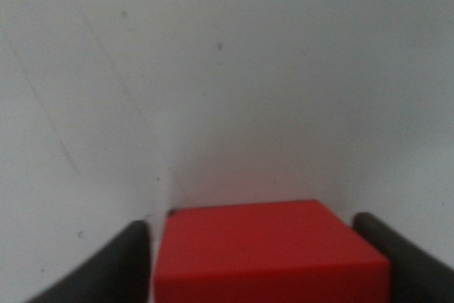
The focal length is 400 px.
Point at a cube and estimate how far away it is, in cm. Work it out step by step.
Pixel: (270, 255)
Endpoints: (159, 251), (378, 251)
Size in pixels = 378 - 159 = 219 px
Real size ~ 5.4 cm
Distance = focal length * real size / size in pixels = 400 * 5.4 / 219 = 9.9 cm
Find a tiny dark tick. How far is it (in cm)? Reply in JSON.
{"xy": [158, 178], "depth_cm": 13.1}
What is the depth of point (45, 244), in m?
0.128
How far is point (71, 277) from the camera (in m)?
0.084
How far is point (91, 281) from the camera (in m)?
0.082
